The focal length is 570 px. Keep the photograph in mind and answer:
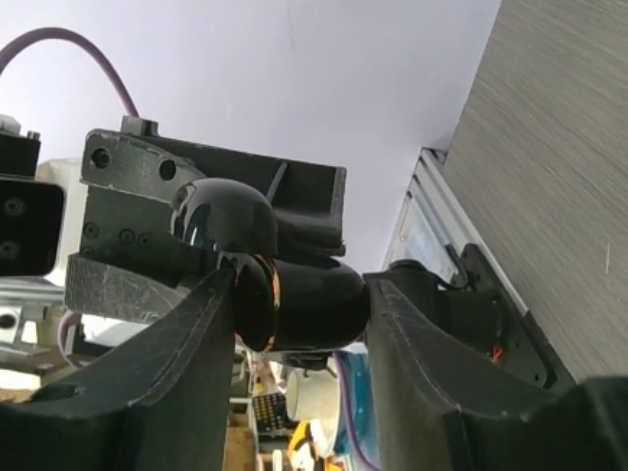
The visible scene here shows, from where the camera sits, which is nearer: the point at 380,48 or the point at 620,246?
the point at 620,246

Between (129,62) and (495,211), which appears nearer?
(495,211)

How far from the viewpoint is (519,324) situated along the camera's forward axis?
532 mm

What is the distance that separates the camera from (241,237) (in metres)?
0.130

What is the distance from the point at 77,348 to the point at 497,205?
43.8 centimetres

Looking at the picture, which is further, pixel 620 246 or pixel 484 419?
pixel 620 246

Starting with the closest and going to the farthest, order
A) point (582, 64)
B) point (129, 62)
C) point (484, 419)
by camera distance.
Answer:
1. point (484, 419)
2. point (582, 64)
3. point (129, 62)

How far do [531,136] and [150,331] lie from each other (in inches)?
20.59

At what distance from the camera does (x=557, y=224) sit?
50.0cm

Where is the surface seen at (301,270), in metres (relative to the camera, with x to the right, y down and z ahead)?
(-0.003, 0.008, 0.132)

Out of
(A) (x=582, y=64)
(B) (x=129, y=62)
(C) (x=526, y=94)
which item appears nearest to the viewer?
(A) (x=582, y=64)

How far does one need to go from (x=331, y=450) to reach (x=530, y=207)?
0.606 metres

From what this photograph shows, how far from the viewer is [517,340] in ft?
1.743

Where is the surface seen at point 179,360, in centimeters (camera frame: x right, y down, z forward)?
(-2.1, 1.9, 8.7)

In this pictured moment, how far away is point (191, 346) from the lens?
94 mm

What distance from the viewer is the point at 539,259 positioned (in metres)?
0.525

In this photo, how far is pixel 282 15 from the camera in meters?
0.674

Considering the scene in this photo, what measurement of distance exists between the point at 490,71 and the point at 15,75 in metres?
0.562

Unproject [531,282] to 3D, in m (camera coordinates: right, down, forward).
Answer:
(0.205, 0.044, 0.532)

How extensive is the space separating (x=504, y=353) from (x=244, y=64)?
452mm

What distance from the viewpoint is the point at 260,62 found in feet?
2.309

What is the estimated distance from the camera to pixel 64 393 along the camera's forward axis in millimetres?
71

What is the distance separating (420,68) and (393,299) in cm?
67.1
